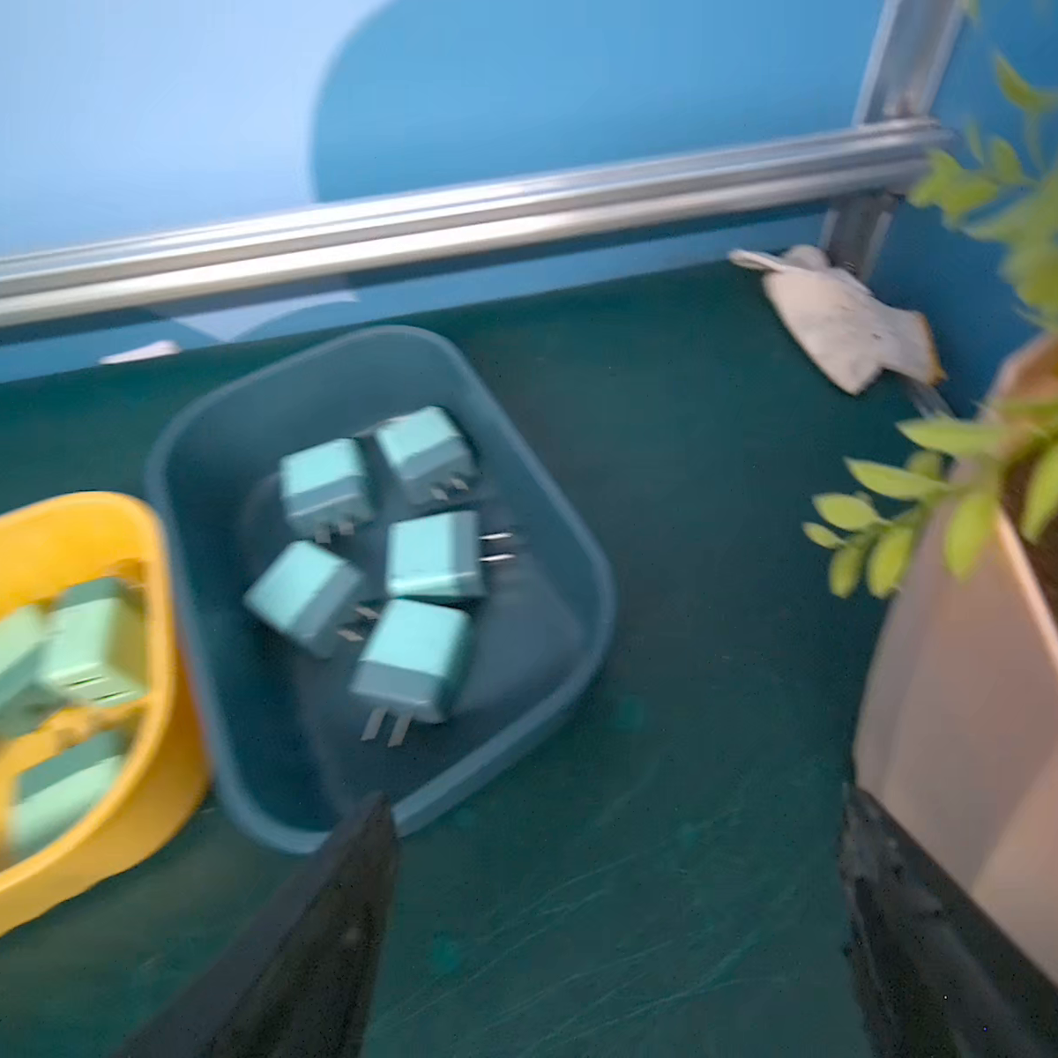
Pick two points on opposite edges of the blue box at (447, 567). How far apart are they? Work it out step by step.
Real size ≈ 18.0 cm
Opposite edges: (184, 630), (590, 533)
Size in pixels = sqrt((590 - 184)^2 + (630 - 533)^2) = 417 px
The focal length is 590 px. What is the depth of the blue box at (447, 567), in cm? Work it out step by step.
Distance = focal length * real size / size in pixels = 590 * 18.0 / 417 = 25.5 cm
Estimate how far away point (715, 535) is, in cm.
35.2
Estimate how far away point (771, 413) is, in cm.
40.6
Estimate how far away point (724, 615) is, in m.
0.32
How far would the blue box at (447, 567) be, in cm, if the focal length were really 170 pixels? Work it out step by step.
Distance = focal length * real size / size in pixels = 170 * 18.0 / 417 = 7.3 cm
